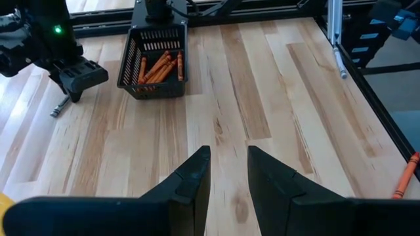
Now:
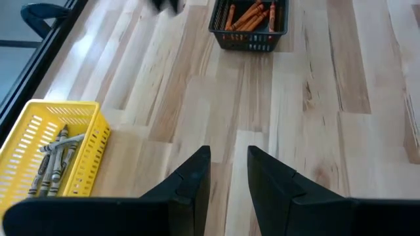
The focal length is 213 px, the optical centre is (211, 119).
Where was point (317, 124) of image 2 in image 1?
[230, 156]
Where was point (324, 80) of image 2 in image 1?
[231, 114]
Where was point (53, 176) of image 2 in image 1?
out of view
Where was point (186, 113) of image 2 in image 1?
[106, 169]
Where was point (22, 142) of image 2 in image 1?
out of view
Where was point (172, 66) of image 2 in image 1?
[88, 124]
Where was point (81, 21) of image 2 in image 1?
out of view
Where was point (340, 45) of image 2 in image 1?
[240, 82]
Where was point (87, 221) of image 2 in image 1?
on the gripper
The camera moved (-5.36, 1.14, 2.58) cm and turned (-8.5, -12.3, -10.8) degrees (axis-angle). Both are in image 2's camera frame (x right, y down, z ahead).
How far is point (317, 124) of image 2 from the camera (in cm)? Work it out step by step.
In image 1: (230, 156)
Lens distortion: small
With the camera's turn undone = (230, 156) rotated by (8.5, 12.3, 10.8) degrees = (272, 132)
Disparity in x = 272 - 317 = -45 px
Pixels from centre = 272 - 211 = 61 px
Depth = (focal length · move right - pixels from centre · move ahead) / disparity = (213 · (-5.36) - 61 · 2.58) / (-45) = (-1141.68 - 157.38) / (-45) = -1299.06 / (-45) = 28.9 cm
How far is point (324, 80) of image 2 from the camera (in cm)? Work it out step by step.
In image 1: (231, 114)
Lens distortion: small
With the camera's turn undone = (231, 114) rotated by (8.5, 12.3, 10.8) degrees = (283, 90)
Disparity in x = 283 - 324 = -41 px
Pixels from centre = 283 - 211 = 72 px
Depth = (focal length · move right - pixels from centre · move ahead) / disparity = (213 · (-5.36) - 72 · 2.58) / (-41) = (-1141.68 - 185.76) / (-41) = -1327.44 / (-41) = 32.4 cm
